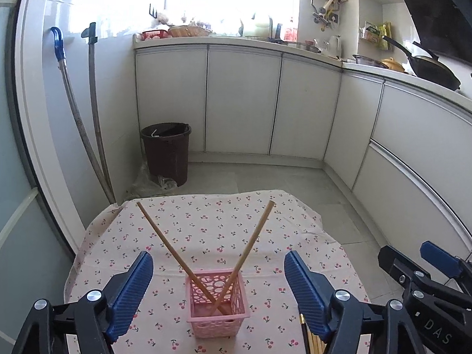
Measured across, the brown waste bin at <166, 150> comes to 8.6 inches.
